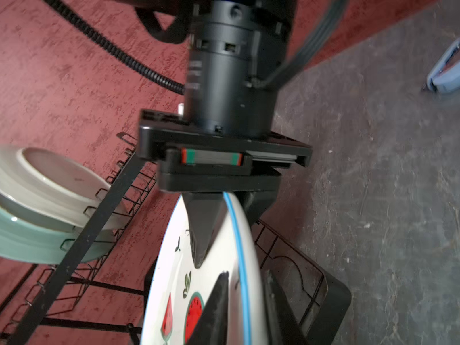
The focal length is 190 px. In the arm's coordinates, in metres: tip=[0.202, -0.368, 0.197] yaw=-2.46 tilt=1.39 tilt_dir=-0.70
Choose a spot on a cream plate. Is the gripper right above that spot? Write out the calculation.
Cream plate: at (44, 181)
Spot straight below the gripper: (386, 340)
Offset right in the image ≈ -0.220 m
Offset up in the image ≈ 0.137 m
Image right, in the arm's axes = (cos(yaw), sin(yaw)) = (cos(-2.46), sin(-2.46)) = (-0.777, -0.630)
Image up, in the arm's axes = (-sin(yaw), cos(yaw)) = (0.630, -0.777)
Move = offset right × image right + offset up × image up = -0.220 × (-0.777, -0.630) + 0.137 × (0.630, -0.777) = (0.257, 0.032) m
Target = tip + move = (0.202, -0.368) + (0.257, 0.032) = (0.459, -0.336) m
Length of the move = √(0.257² + 0.032²) = 0.259 m
Lined up (within 0.02 m)? 0.259 ≥ 0.02, so no
